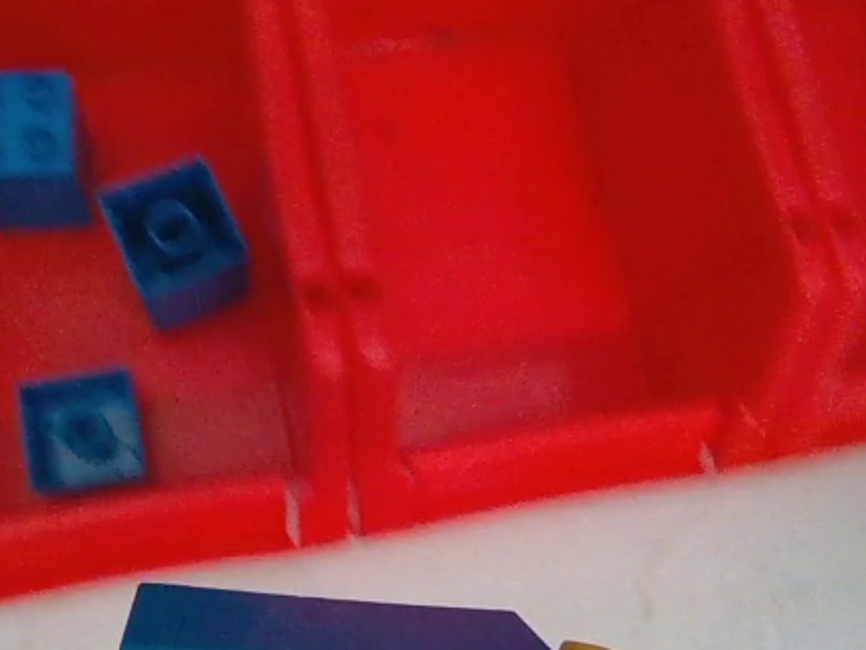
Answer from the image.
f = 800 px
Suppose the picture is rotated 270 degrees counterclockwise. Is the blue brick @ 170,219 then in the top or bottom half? top
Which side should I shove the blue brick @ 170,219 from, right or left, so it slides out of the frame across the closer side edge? right
